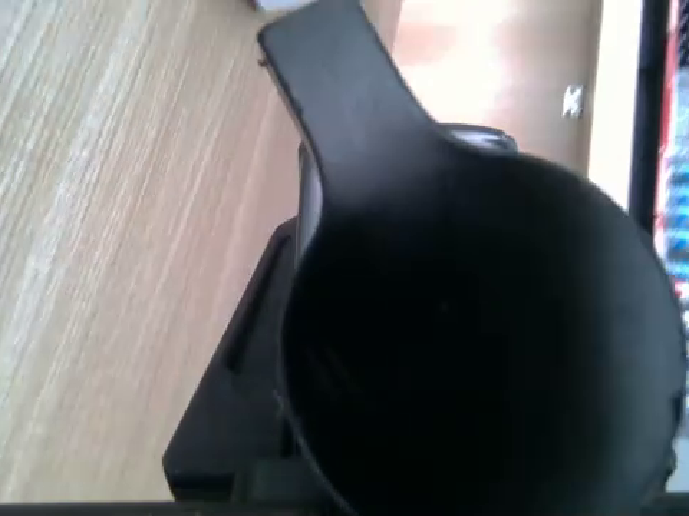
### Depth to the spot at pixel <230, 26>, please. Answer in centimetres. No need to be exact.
32 cm

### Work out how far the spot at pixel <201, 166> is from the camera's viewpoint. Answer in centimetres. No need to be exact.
31 cm

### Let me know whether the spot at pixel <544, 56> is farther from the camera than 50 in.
No

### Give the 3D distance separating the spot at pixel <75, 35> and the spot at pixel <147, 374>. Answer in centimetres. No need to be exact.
19 cm

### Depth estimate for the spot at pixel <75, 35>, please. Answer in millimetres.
221 mm

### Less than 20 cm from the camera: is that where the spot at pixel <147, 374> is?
No

